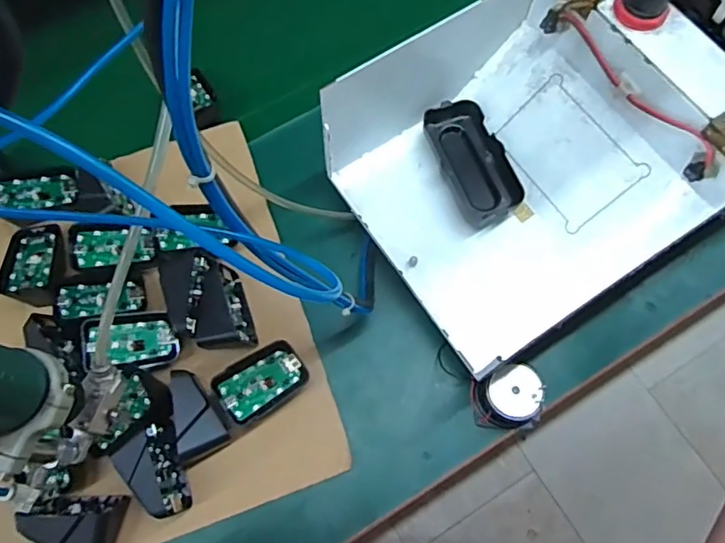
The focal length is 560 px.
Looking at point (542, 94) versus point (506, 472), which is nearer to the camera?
point (542, 94)

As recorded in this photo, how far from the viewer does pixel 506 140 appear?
48.6 cm

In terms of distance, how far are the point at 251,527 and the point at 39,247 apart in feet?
0.959

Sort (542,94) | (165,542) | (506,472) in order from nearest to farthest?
1. (165,542)
2. (542,94)
3. (506,472)

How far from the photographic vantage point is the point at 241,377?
1.416 feet

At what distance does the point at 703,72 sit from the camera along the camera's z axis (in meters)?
0.386

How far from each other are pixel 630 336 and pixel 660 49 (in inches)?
8.94

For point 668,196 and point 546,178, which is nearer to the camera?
point 668,196

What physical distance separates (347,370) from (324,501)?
103 mm

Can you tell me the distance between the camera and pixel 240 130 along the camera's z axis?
1.768 feet

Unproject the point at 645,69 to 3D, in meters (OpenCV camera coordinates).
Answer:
(0.199, -0.142, 0.397)

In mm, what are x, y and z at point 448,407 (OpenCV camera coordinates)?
(70, 110, 460)

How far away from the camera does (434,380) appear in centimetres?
46.5

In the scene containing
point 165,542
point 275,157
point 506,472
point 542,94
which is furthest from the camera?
point 506,472

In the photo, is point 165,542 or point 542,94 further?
point 542,94

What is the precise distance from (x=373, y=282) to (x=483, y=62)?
217 millimetres

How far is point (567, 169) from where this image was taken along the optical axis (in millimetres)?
466

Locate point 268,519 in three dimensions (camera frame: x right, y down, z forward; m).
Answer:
(-0.073, 0.191, 0.430)

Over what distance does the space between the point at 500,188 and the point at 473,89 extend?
3.76 inches

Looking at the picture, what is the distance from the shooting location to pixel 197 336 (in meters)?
0.443

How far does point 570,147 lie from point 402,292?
18.2 centimetres

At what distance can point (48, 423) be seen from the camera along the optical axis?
250 mm

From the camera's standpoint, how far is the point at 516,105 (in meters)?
0.479
